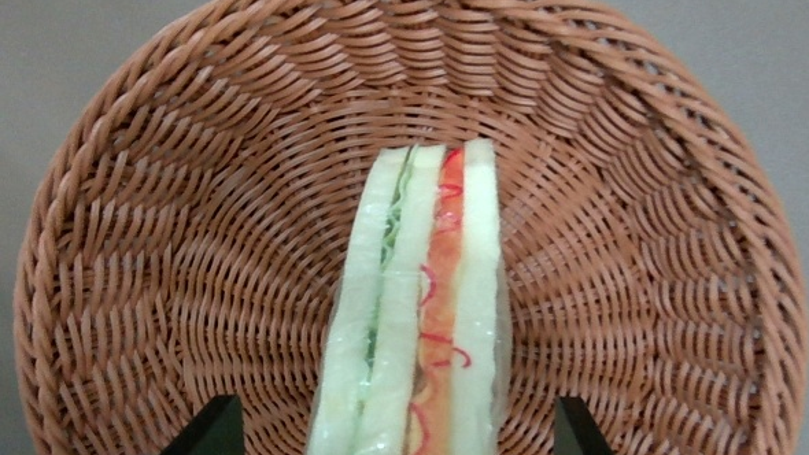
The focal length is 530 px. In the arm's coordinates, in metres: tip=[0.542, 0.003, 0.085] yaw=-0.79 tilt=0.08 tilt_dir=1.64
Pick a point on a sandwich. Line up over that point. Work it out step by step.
Sandwich: pixel (412, 352)
Going straight down, the gripper lands at: (403, 404)
Gap right in the image ≈ 0.005 m
Gap up in the image ≈ 0.021 m
Image right, in the arm's axes = (cos(yaw), sin(yaw)) = (cos(-0.79), sin(-0.79)) = (0.704, -0.710)
Image up, in the arm's axes = (-sin(yaw), cos(yaw)) = (0.710, 0.704)
Move = gap right · image right + gap up · image up = 0.005 · (0.704, -0.710) + 0.021 · (0.710, 0.704) = (0.018, 0.011) m
New position = tip + move = (0.542, 0.003) + (0.018, 0.011) = (0.560, 0.014) m
Length of the move = √(0.018² + 0.011²) = 0.021 m
Lined up to begin with (within 0.02 m)? 0.021 ≥ 0.02, so no
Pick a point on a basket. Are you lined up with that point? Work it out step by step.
Basket: pixel (178, 229)
Going straight down, the gripper lands at: (403, 404)
Gap right in the image ≈ -0.109 m
Gap up in the image ≈ 0.048 m
Image right, in the arm's axes = (cos(yaw), sin(yaw)) = (cos(-0.79), sin(-0.79)) = (0.704, -0.710)
Image up, in the arm's axes = (-sin(yaw), cos(yaw)) = (0.710, 0.704)
Move = gap right · image right + gap up · image up = -0.109 · (0.704, -0.710) + 0.048 · (0.710, 0.704) = (-0.043, 0.111) m
New position = tip + move = (0.542, 0.003) + (-0.043, 0.111) = (0.499, 0.114) m
Length of the move = √((-0.043)² + 0.111²) = 0.119 m
Lined up (within 0.02 m)? 0.119 ≥ 0.02, so no
